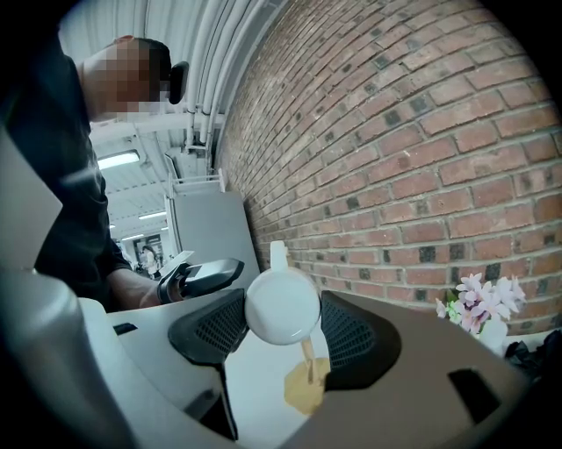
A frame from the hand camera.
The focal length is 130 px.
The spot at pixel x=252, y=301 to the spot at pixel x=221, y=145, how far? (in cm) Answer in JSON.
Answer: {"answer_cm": 204.0}
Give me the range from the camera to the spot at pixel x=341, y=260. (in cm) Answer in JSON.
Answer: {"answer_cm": 45.3}
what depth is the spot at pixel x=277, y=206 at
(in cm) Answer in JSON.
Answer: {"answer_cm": 72.7}
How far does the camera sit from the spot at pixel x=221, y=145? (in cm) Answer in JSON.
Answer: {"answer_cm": 156.6}
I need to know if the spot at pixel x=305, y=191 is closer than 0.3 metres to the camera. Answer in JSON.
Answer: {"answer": false}
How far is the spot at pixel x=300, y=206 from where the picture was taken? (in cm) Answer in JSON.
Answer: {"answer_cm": 57.6}
